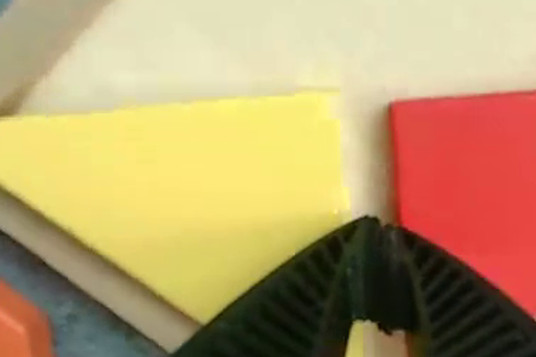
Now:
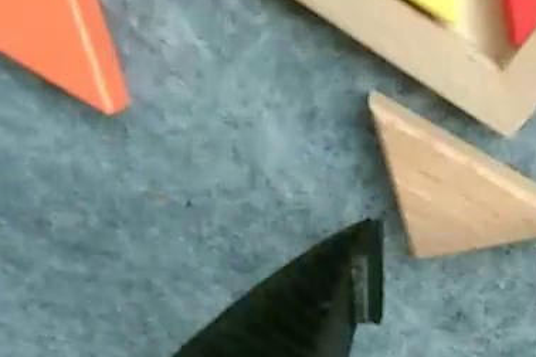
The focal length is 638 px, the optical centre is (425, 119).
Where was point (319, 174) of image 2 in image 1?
out of view
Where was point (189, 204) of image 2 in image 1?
out of view
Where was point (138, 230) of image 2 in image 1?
out of view
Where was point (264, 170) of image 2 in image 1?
out of view
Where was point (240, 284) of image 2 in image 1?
out of view
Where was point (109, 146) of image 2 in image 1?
out of view
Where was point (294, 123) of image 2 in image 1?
out of view
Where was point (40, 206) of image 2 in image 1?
out of view
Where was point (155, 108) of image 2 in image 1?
out of view
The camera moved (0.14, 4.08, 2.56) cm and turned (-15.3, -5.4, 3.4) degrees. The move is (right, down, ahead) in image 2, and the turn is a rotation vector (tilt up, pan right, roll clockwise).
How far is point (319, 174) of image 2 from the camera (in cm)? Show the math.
Match in image 1: out of view, so can't triangulate
Estimated depth ≈ 12.8 cm
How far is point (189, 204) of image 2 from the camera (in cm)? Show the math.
Match in image 1: out of view, so can't triangulate
Estimated depth ≈ 13.0 cm
